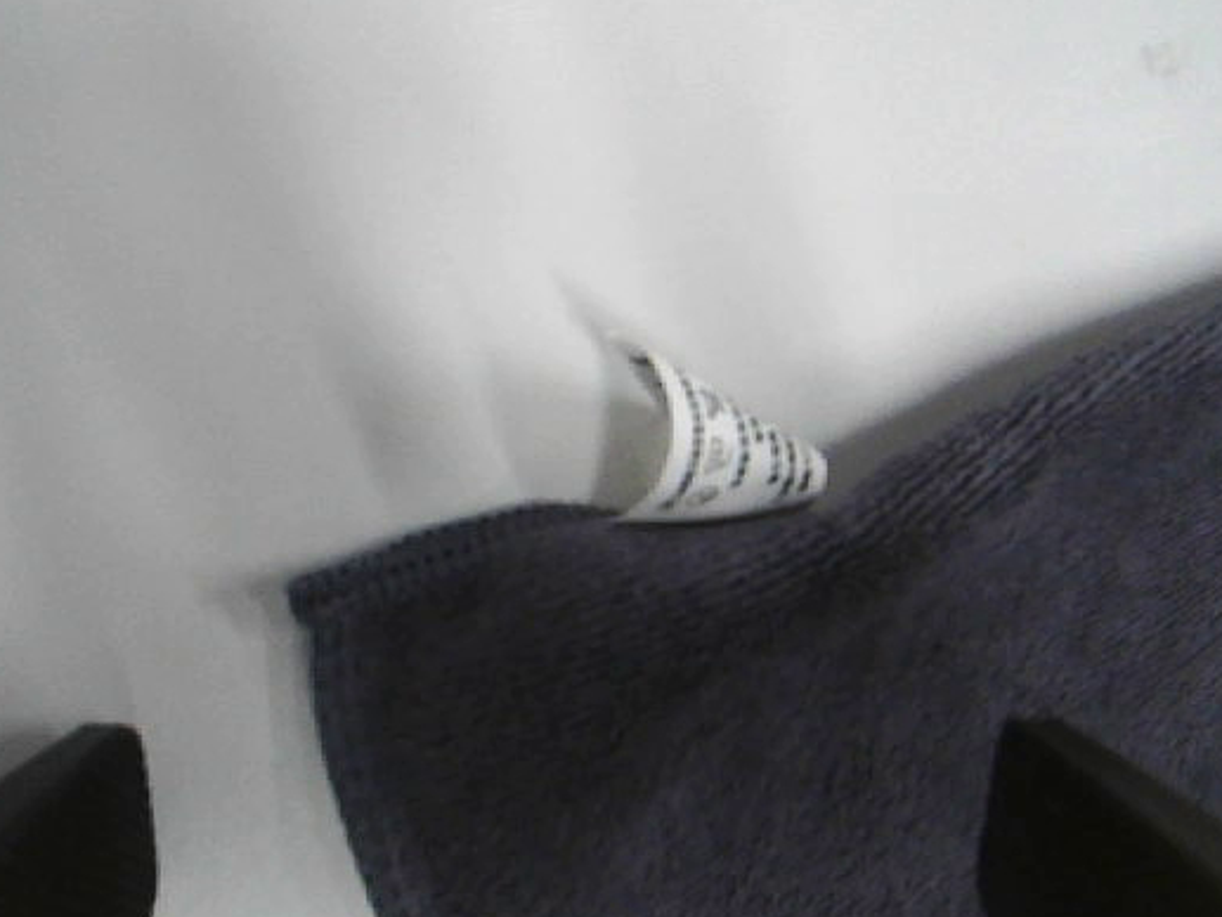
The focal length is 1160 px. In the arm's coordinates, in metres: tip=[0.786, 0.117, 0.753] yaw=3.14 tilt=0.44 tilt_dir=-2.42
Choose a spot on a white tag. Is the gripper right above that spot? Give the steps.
White tag: pixel (731, 464)
Spot straight below the gripper: (512, 757)
Gap right in the picture ~ 0.022 m
Gap up in the picture ~ 0.035 m
Picture right, in the arm's axes = (cos(yaw), sin(yaw)) = (cos(3.14), sin(3.14)) = (-1.000, 0.002)
Picture up, in the arm's axes = (-sin(yaw), cos(yaw)) = (-0.002, -1.000)
Move = gap right * picture right + gap up * picture up = 0.022 * (-1.000, 0.002) + 0.035 * (-0.002, -1.000) = (-0.022, -0.035) m
Goal = tip + move = (0.786, 0.117) + (-0.022, -0.035) = (0.764, 0.082) m
Distance to move = sqrt((-0.022)**2 + (-0.035)**2) = 0.041 m
Lined up (within 0.02 m)? 0.041 >= 0.02, so no
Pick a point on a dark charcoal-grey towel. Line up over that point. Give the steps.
Dark charcoal-grey towel: pixel (658, 776)
Spot straight below the gripper: (512, 757)
Gap right in the picture ~ 0.019 m
Gap up in the picture ~ -0.005 m
Picture right, in the arm's axes = (cos(yaw), sin(yaw)) = (cos(3.14), sin(3.14)) = (-1.000, 0.002)
Picture up, in the arm's axes = (-sin(yaw), cos(yaw)) = (-0.002, -1.000)
Move = gap right * picture right + gap up * picture up = 0.019 * (-1.000, 0.002) + (-0.005) * (-0.002, -1.000) = (-0.019, 0.005) m
Goal = tip + move = (0.786, 0.117) + (-0.019, 0.005) = (0.767, 0.122) m
Distance to move = sqrt((-0.019)**2 + 0.005**2) = 0.01965 m
Lined up already (within 0.02 m)? 0.01965 < 0.02, so yes
